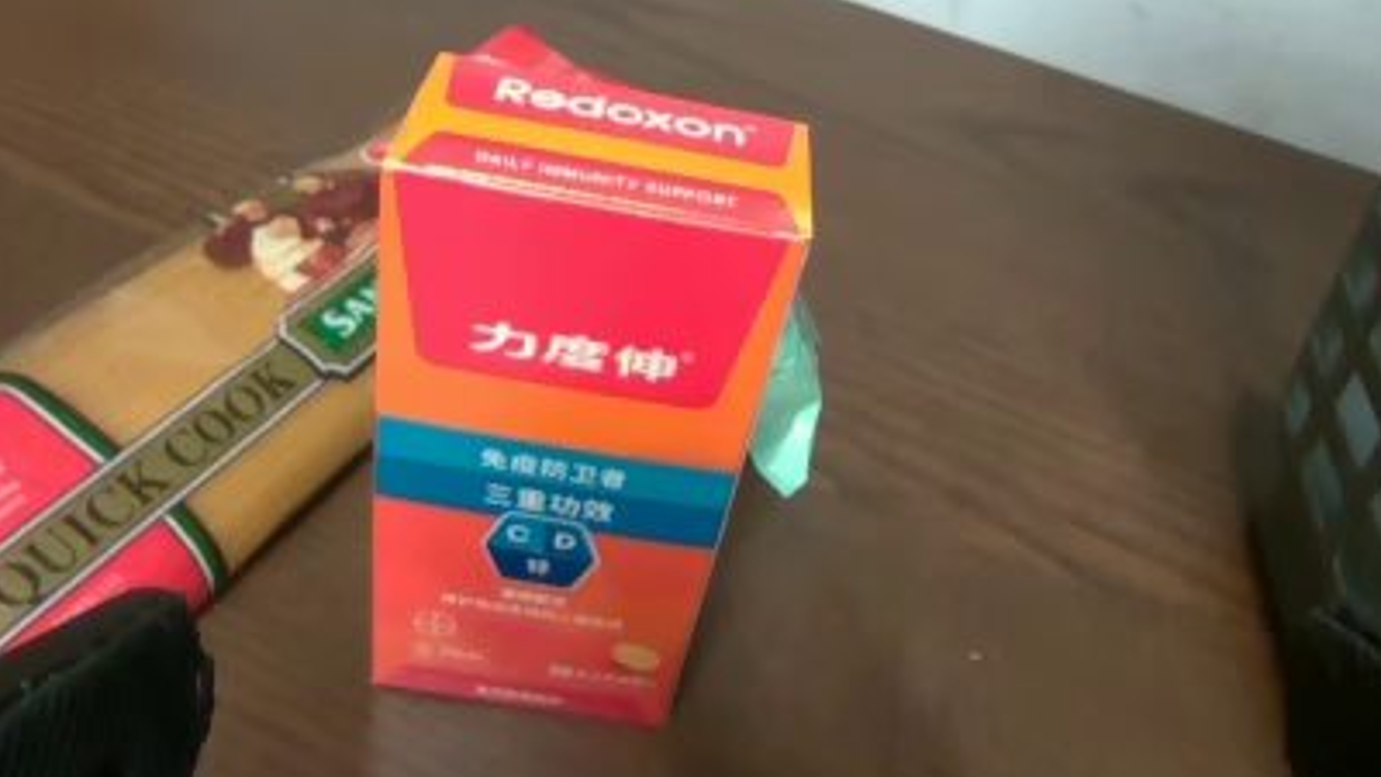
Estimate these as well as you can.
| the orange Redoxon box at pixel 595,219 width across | 6.7 cm |
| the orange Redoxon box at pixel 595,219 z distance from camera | 17.6 cm |
